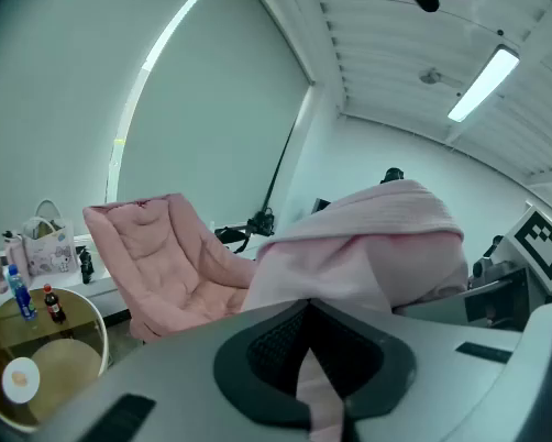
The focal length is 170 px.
<question>What distance is the pink chair at (165, 256) from the camera at in millimetres? Leave out the unit.</question>
<answer>774</answer>
<question>What distance is point (205, 309) from the camera at in millimetres? Leave out the unit.</question>
<answer>778</answer>
<question>What distance is point (177, 163) from the camera at in millimetres? Leave out the unit.</question>
<answer>1039</answer>
<question>What distance is point (321, 360) from the camera at in millimetres? Leave out the unit.</question>
<answer>87</answer>
